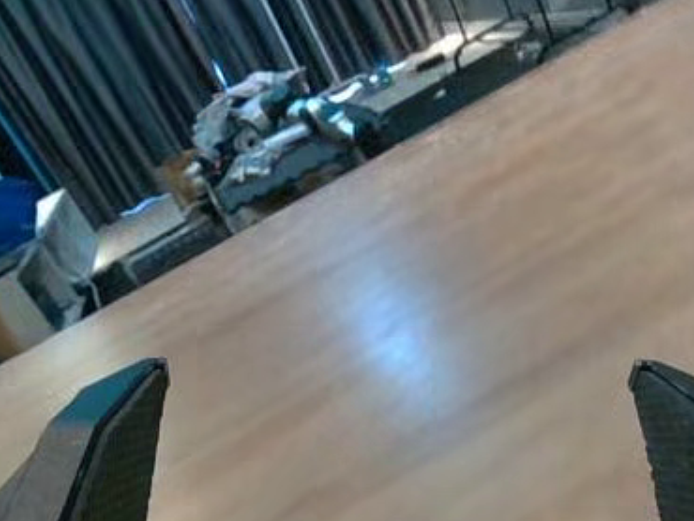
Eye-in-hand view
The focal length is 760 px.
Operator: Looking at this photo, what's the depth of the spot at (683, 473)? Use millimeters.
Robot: 95 millimeters
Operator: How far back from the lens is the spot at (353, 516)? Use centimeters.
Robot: 29.9 centimeters
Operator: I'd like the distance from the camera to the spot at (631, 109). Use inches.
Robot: 22.2 inches
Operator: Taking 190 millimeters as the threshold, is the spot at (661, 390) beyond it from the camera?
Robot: no
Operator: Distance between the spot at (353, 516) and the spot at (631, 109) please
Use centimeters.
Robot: 39.6 centimeters
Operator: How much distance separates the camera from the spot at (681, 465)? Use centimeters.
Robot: 9.5 centimeters
